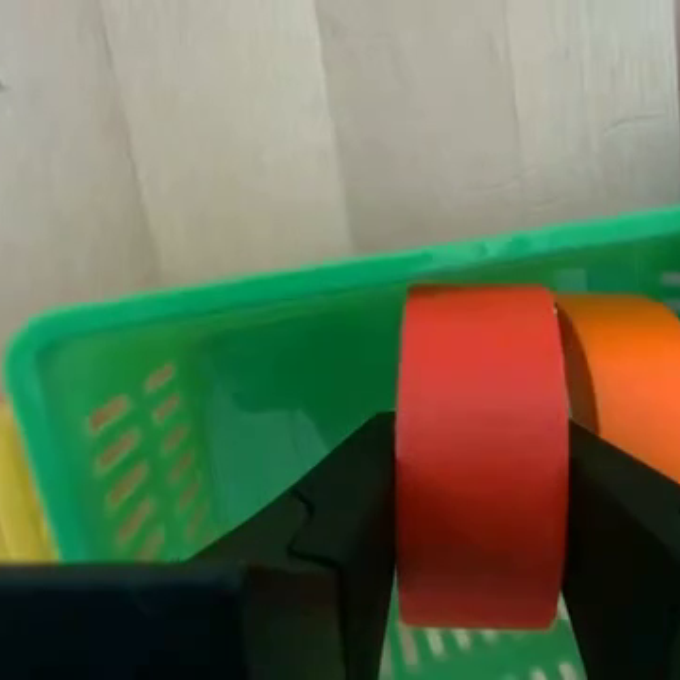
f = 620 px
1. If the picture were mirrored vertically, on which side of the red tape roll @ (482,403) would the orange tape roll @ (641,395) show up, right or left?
right
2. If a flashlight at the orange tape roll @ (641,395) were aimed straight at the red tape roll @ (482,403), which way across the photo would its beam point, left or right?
left
